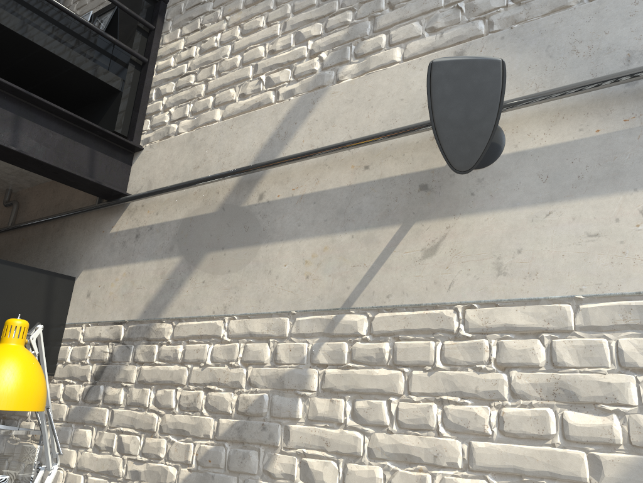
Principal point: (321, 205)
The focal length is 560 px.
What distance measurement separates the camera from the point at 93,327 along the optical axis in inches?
89.8

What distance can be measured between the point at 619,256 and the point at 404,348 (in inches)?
22.2

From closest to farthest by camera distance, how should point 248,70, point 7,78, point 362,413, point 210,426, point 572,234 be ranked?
point 572,234
point 362,413
point 210,426
point 248,70
point 7,78

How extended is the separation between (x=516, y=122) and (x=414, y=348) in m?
0.65

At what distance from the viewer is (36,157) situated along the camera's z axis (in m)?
2.07

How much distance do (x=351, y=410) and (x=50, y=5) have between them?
2168 mm

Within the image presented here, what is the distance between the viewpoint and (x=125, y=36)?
2.69 m

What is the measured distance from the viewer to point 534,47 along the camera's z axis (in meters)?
1.52

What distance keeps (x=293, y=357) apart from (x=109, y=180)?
48.9 inches

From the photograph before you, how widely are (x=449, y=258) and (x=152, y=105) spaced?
65.8 inches

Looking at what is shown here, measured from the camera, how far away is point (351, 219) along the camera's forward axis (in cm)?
169

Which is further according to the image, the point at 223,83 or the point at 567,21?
the point at 223,83

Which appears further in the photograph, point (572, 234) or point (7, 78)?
point (7, 78)

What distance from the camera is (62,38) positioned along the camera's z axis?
2504 mm

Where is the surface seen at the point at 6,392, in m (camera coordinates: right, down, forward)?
(-0.67, 0.40, 1.19)

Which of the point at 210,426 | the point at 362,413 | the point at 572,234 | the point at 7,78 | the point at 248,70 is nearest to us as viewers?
the point at 572,234

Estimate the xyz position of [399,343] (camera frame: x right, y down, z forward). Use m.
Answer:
(0.21, 0.36, 1.47)

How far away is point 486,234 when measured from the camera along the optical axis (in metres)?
1.43

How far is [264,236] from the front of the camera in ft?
6.18

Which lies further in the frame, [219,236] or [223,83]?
[223,83]

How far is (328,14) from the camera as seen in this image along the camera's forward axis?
206 centimetres

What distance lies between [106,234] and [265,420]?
1.22 metres

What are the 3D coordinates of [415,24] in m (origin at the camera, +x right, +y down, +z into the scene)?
(0.30, -0.58, 1.80)
